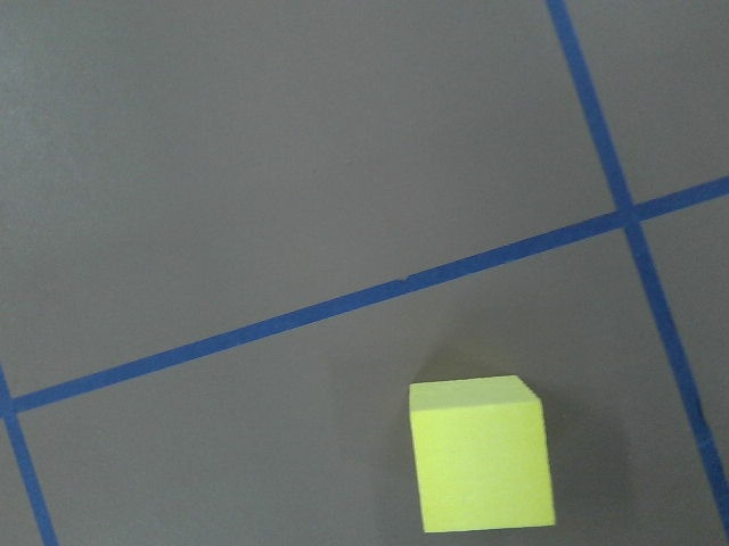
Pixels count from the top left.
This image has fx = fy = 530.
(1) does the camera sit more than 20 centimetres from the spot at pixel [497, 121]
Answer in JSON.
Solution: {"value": true}
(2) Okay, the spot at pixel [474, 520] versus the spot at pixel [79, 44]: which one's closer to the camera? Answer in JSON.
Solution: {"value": "spot at pixel [474, 520]"}
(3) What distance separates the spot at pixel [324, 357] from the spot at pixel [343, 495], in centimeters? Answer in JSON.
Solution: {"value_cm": 8.6}
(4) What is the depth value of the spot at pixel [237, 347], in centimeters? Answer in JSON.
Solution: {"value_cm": 33.2}
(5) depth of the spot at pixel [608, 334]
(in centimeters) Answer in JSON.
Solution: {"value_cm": 31.4}
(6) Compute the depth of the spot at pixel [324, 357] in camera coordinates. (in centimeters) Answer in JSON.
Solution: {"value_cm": 32.8}
